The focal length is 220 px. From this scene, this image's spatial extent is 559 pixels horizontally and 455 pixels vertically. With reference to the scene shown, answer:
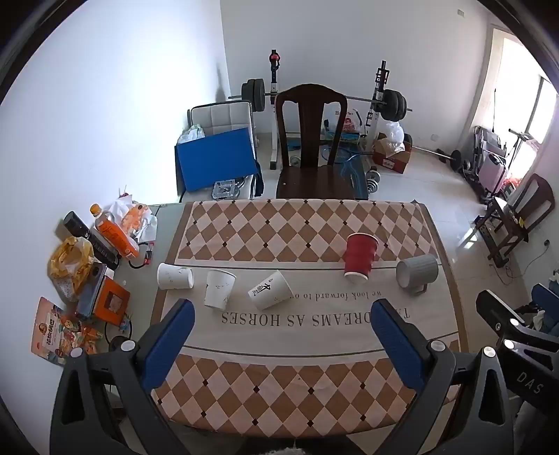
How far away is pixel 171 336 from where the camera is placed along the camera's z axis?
84mm

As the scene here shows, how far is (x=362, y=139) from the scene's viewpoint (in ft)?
6.49

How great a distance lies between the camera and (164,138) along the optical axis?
0.93 m

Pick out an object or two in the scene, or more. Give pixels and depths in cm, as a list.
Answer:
- checkered tablecloth [280, 378]: 41.5 cm
- dark wooden chair [311, 147]: 126.5 cm
- red paper cup [360, 257]: 51.8 cm
- grey mug [416, 271]: 47.4 cm

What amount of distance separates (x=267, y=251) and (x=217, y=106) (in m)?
1.07

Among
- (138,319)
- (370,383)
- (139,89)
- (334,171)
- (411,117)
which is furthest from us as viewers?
(411,117)

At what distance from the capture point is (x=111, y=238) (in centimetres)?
49.2

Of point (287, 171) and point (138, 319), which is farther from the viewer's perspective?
point (287, 171)

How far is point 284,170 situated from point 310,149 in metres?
0.22

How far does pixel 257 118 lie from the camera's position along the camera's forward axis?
2.14m

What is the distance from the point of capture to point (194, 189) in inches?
46.68

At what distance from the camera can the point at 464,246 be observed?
1.44m

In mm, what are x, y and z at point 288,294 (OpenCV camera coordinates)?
(17, 131, 487)

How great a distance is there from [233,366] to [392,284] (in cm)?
47.0

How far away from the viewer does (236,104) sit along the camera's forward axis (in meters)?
1.12

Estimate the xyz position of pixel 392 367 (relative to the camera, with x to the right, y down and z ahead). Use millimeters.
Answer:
(274, 320, 406)

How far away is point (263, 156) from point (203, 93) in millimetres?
983

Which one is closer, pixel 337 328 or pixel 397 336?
pixel 397 336
